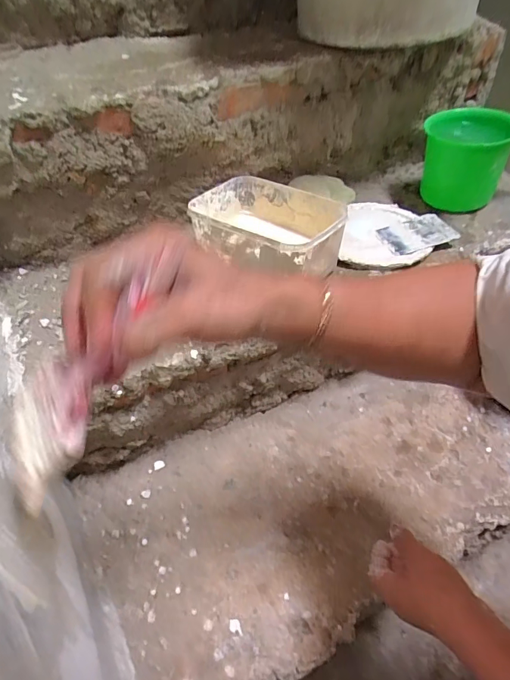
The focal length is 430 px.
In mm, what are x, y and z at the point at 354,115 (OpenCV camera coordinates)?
(157, -354, 676)

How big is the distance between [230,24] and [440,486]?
0.794 metres

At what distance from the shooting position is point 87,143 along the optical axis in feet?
1.677

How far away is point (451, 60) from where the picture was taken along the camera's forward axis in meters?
0.665

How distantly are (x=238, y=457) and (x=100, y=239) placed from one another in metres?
0.373

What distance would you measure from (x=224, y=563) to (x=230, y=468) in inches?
4.87

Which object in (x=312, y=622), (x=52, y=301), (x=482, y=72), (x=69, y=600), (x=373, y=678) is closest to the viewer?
(x=69, y=600)

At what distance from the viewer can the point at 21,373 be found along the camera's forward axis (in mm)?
470

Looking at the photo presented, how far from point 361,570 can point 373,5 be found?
2.734 ft

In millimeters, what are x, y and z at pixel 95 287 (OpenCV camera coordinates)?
(-84, -28, 226)

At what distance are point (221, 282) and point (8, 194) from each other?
41.8 cm

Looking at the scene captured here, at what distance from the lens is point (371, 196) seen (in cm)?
72.6

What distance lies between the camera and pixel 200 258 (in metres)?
0.232

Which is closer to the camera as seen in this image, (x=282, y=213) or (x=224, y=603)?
(x=224, y=603)

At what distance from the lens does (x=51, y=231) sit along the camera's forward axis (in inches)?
22.71

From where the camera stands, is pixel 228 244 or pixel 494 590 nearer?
pixel 228 244

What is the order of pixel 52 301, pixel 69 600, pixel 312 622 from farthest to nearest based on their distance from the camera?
pixel 52 301
pixel 312 622
pixel 69 600

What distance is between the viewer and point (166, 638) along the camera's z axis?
467 mm

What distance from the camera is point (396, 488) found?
0.583 m

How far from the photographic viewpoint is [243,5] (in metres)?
0.651

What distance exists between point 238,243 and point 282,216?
0.114 meters

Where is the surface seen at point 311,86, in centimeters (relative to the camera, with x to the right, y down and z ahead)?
(8.5, -38.1, 64.3)

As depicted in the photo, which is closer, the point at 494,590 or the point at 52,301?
the point at 52,301
